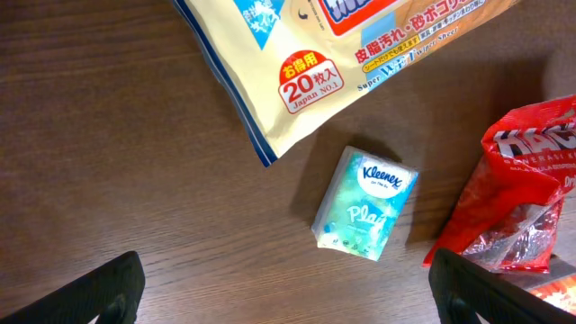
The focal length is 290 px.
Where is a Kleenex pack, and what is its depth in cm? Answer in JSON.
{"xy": [368, 202], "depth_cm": 20.6}
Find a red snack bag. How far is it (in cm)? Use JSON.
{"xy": [517, 188], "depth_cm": 19.5}
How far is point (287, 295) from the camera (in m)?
0.252
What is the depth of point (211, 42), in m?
0.178
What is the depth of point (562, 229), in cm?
26.5
